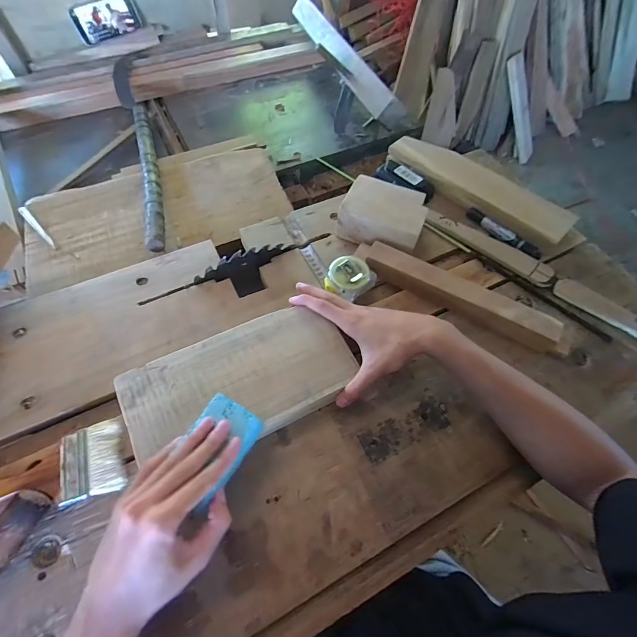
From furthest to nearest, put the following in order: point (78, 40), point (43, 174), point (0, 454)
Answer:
point (78, 40) > point (43, 174) > point (0, 454)

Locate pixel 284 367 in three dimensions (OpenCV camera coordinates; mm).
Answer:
(-40, 58, 414)

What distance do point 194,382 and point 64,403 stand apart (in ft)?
0.566

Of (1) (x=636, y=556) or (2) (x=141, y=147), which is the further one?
(2) (x=141, y=147)

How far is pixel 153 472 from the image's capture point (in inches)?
12.46

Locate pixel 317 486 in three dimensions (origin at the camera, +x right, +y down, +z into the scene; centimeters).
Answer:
(-0.1, 18.8, 39.1)

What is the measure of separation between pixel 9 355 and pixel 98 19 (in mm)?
856

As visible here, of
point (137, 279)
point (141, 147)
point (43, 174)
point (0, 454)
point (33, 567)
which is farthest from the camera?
point (43, 174)

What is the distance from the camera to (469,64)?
5.820ft

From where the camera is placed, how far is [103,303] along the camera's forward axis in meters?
0.497

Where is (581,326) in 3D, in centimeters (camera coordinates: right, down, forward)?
(37.7, 1.2, 50.2)

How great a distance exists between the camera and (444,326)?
0.397 m

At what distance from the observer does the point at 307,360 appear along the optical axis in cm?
41.8

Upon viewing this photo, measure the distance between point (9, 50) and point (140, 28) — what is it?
296 mm

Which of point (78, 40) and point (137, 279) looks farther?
point (78, 40)

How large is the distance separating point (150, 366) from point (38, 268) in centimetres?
32.3

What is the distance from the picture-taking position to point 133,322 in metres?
0.485

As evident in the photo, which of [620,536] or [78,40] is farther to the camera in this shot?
[78,40]

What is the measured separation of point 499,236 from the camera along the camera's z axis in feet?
1.884

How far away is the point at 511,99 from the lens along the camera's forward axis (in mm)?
1837

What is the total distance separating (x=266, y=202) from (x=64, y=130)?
560mm

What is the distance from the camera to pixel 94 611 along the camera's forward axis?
0.268 metres

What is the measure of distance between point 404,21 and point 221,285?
2132 mm
